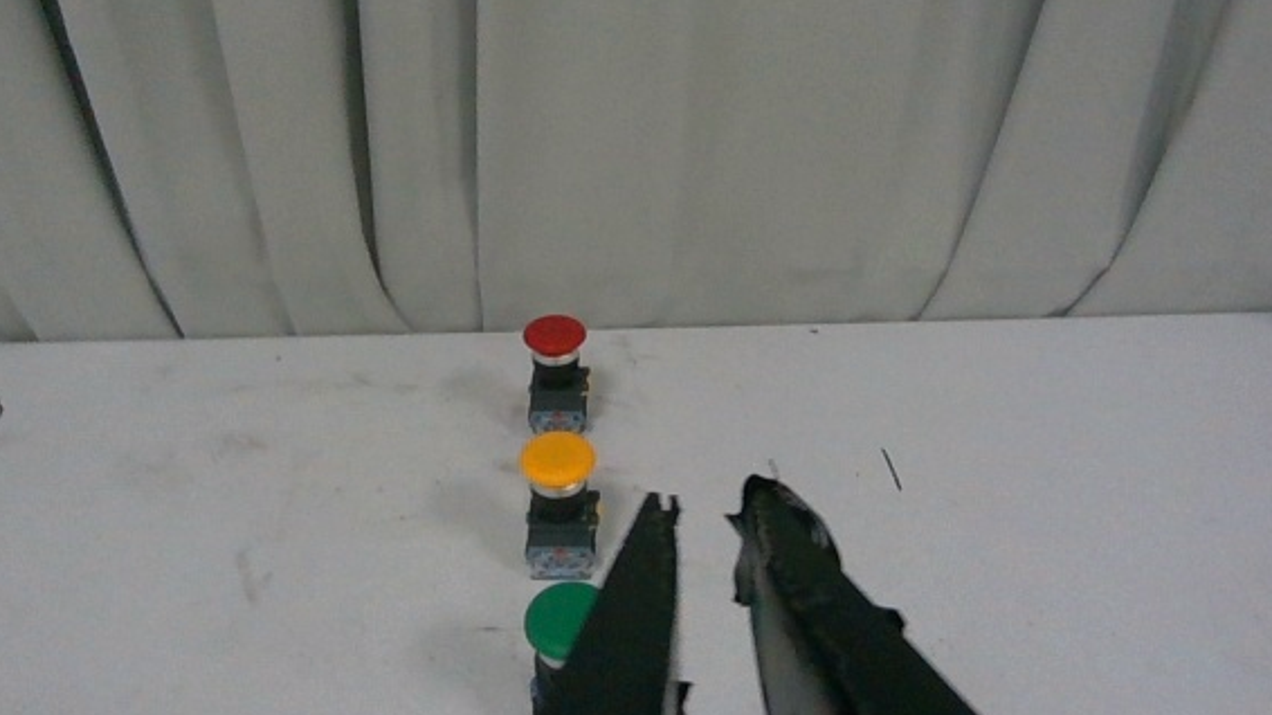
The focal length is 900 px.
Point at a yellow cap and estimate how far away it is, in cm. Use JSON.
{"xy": [556, 459], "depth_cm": 44.5}
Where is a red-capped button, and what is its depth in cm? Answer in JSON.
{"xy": [556, 336], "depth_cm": 54.4}
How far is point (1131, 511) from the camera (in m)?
0.517
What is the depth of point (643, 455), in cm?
56.4
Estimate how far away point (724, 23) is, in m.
0.535
